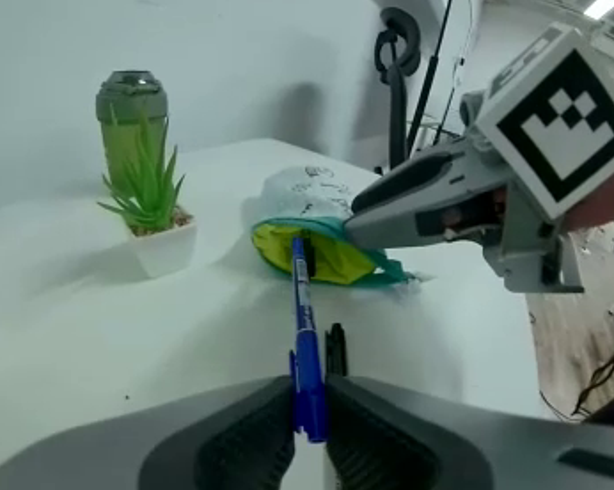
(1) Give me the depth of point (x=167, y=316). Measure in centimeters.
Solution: 17.7 centimetres
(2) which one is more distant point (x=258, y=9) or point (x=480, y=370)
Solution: point (x=258, y=9)
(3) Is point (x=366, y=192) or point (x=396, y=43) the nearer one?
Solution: point (x=366, y=192)
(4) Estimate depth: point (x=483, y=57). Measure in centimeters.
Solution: 299.2 centimetres
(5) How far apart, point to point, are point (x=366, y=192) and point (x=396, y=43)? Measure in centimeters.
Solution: 74.8 centimetres
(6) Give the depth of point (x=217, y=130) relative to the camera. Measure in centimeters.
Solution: 61.3 centimetres
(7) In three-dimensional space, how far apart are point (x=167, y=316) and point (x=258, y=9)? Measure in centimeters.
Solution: 71.0 centimetres
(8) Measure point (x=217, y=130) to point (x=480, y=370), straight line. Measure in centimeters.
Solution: 67.9 centimetres
